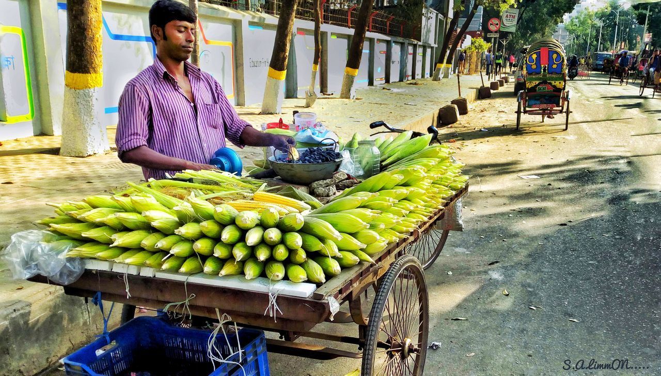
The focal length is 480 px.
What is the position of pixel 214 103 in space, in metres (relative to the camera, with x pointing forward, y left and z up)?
(3.30, 0.79, 0.58)

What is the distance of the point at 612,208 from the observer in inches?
232

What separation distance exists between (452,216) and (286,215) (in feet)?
7.91

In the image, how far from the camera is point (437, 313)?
12.0 feet

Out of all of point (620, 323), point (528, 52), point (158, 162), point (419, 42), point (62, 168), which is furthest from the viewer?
point (419, 42)

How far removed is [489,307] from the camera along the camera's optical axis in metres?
3.73

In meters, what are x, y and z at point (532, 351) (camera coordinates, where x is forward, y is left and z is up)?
(3.15, -1.31, -1.07)

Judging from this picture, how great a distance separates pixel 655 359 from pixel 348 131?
7935mm

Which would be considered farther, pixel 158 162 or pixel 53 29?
pixel 53 29

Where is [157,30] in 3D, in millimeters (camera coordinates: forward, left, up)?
(2854, 1023, 934)

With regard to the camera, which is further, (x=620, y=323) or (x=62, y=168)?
(x=62, y=168)

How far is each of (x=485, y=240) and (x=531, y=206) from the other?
1.42 m

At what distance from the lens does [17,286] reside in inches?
120

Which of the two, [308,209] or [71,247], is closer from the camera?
[71,247]

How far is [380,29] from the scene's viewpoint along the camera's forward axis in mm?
26656

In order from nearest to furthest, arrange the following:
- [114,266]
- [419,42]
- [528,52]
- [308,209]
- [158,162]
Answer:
[114,266], [308,209], [158,162], [528,52], [419,42]

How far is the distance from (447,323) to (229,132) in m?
2.12

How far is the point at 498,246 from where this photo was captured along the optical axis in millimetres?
4883

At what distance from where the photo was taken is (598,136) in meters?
11.0

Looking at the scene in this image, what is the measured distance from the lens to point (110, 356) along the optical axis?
1.92 metres

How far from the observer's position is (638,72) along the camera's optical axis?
37.7 meters

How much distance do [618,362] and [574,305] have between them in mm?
730

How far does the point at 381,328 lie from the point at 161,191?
4.29 feet
